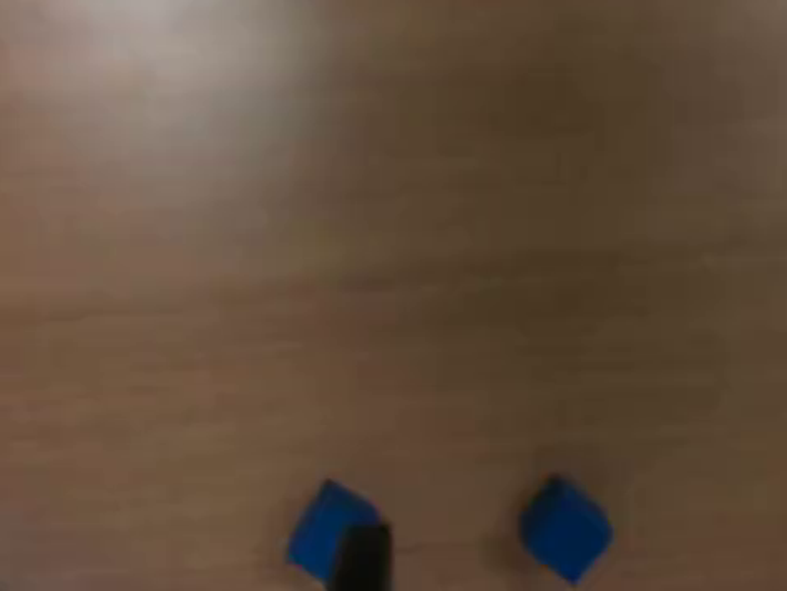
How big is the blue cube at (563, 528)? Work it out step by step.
Physical size: about 3.2 cm
Edge pixels: (532, 503), (598, 556)
Size in pixels = sqrt((598 - 532)^2 + (556 - 503)^2) = 85 px
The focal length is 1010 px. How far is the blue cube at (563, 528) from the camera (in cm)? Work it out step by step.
Distance = focal length * physical size / size in pixels = 1010 * 3.2 / 85 = 38.0 cm
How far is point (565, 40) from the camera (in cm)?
40.6
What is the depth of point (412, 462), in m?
0.408
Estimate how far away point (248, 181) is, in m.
0.399
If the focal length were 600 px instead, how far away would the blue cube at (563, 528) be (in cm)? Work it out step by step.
Distance = focal length * physical size / size in pixels = 600 * 3.2 / 85 = 22.6 cm
